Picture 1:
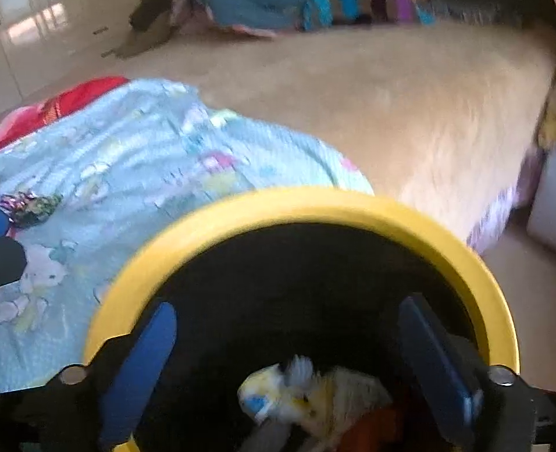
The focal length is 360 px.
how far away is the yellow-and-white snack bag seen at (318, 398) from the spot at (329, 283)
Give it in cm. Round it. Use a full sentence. Measured in 3D, the distance from the spot at (329, 283) to the yellow-and-white snack bag seen at (318, 398) is 13 cm.
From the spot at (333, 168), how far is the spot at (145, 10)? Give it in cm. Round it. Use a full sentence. Measured point to point, the spot at (333, 168) and the spot at (145, 10) are 157 cm apart.
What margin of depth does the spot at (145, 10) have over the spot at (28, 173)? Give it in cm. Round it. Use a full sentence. The distance from the camera to the spot at (145, 10) exceeds that to the spot at (28, 173) by 90 cm.
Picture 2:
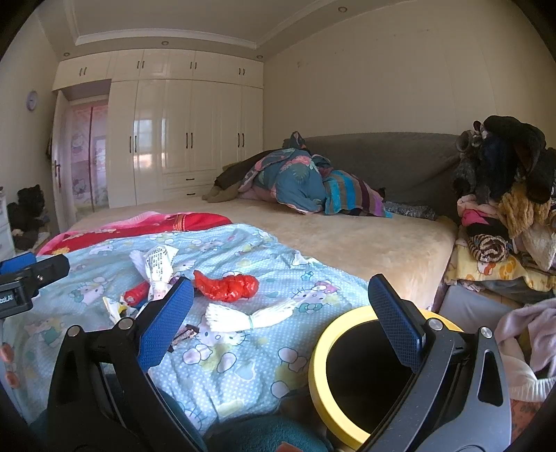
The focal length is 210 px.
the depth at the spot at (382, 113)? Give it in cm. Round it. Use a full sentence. Relative to the camera, the spot at (382, 113) sits at a depth of 161 cm.
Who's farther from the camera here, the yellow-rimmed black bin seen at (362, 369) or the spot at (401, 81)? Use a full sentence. For the yellow-rimmed black bin seen at (362, 369) versus the spot at (401, 81), the deeper object is the spot at (401, 81).
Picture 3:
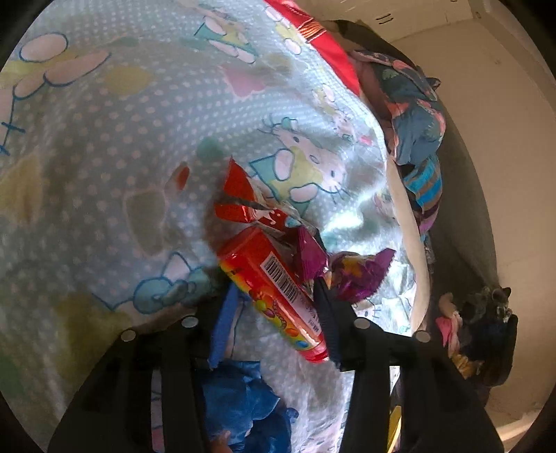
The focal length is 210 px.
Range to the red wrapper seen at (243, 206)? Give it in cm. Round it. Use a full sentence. The scene depth at the red wrapper seen at (243, 206) is 10 cm.
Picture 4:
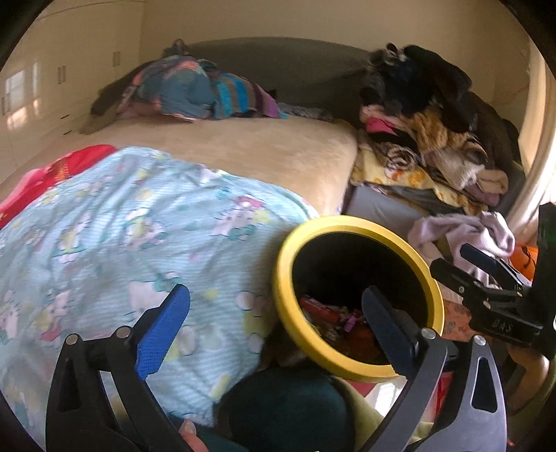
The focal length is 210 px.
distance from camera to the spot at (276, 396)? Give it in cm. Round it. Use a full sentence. The camera is separated from the spot at (276, 396) by 17 cm.
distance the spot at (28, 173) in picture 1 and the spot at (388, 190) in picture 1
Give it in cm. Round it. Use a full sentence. The segment joining the spot at (28, 173) in picture 1 and the spot at (388, 190) in picture 1 has a length of 58 cm.
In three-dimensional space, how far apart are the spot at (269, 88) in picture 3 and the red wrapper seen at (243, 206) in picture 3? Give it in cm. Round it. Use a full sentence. Going straight from the spot at (269, 88) in picture 3 to the red wrapper seen at (243, 206) in picture 3 covers 9 cm.
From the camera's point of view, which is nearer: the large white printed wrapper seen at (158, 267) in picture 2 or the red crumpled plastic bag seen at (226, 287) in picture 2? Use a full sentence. Weighing the large white printed wrapper seen at (158, 267) in picture 2 against the red crumpled plastic bag seen at (226, 287) in picture 2 for camera distance, the nearer is the large white printed wrapper.
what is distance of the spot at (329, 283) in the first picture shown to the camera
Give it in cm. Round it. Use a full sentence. In camera coordinates, the spot at (329, 283) in the first picture shown has a depth of 32 cm.
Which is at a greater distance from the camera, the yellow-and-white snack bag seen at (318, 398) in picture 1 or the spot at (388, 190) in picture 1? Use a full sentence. Between the spot at (388, 190) in picture 1 and the yellow-and-white snack bag seen at (318, 398) in picture 1, the one that lies farther from the camera is the spot at (388, 190) in picture 1.
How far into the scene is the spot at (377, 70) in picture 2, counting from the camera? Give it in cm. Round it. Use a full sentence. The distance between the lens and the spot at (377, 70) in picture 2 is 152 cm.
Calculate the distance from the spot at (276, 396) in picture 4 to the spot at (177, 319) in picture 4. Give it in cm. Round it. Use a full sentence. The Euclidean distance from the spot at (276, 396) in picture 4 to the spot at (177, 319) in picture 4 measures 16 cm.
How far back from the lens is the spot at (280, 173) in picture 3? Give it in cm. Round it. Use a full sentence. Looking through the camera, the spot at (280, 173) in picture 3 is about 14 cm away.
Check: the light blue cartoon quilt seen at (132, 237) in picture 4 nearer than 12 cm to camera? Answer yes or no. no
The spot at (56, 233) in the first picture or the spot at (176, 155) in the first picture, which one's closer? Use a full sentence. For the spot at (176, 155) in the first picture versus the spot at (56, 233) in the first picture, closer to the camera is the spot at (56, 233) in the first picture.
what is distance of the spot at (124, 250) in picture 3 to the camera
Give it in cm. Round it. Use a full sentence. Seen from the camera, the spot at (124, 250) in picture 3 lies at a depth of 7 cm.
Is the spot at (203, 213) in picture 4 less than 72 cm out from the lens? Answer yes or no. yes
